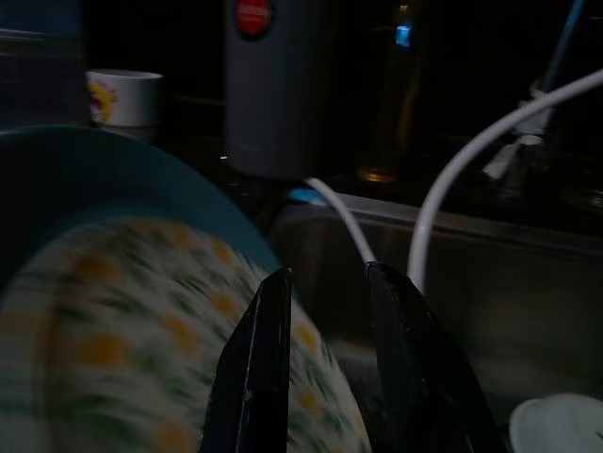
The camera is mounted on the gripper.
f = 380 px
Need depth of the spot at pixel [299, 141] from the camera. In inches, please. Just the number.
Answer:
16.3
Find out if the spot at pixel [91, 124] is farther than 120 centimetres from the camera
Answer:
No.
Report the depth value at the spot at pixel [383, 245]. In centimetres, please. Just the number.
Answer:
43.2
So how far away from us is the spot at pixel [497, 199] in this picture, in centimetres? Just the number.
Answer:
44.5
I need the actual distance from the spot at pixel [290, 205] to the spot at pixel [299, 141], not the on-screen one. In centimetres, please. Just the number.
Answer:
7.3
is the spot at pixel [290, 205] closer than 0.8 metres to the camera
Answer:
Yes.
